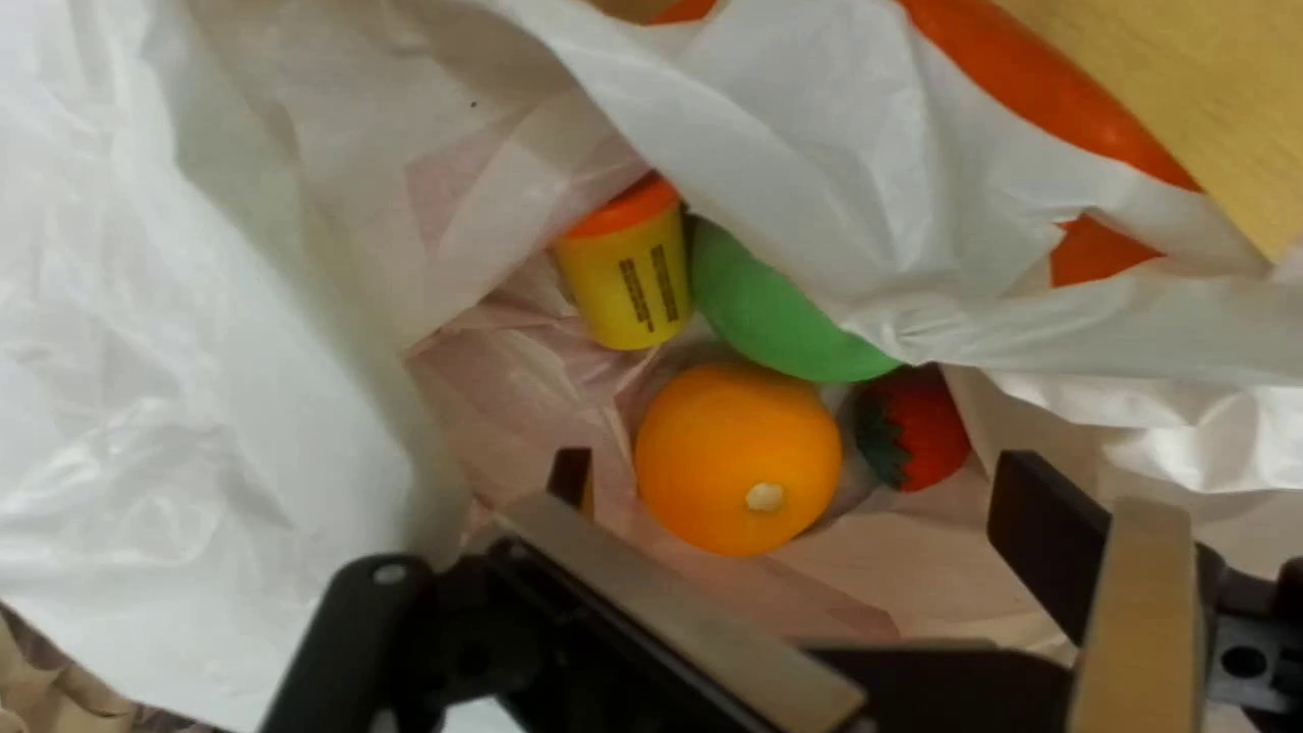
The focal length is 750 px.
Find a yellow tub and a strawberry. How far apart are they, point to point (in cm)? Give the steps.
Yellow tub: pixel (629, 274), depth ~ 21.9 cm
Strawberry: pixel (921, 434), depth ~ 28.2 cm
Gap in the image plane ~ 12.0 cm
Depth gap = 28.2 - 21.9 = 6.3 cm
Total distance = sqrt(gap in the image plane**2 + depth gap**2) = sqrt(12.0**2 + 6.3**2) = 13.6 cm
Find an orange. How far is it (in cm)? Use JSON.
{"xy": [737, 458], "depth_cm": 24.9}
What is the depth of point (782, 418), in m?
0.25
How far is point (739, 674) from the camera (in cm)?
7.9
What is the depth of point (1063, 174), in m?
0.15
